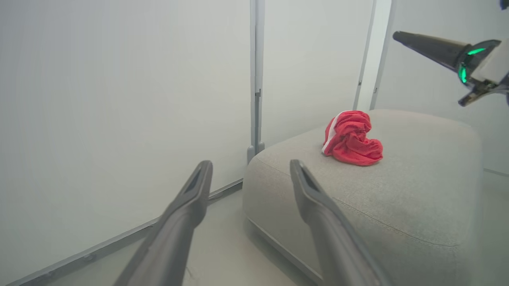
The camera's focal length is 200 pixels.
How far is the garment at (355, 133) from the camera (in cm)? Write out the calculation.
Real size ~ 13.3 cm
Edge pixels: (350, 162), (360, 111)
Apparent size = sqrt((360 - 350)**2 + (162 - 111)**2) = 52 px
Distance = focal length * real size / apparent size = 200 * 13.3 / 52 = 51.2 cm
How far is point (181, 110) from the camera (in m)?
0.663
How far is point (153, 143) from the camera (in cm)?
63.0
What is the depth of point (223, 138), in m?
0.832
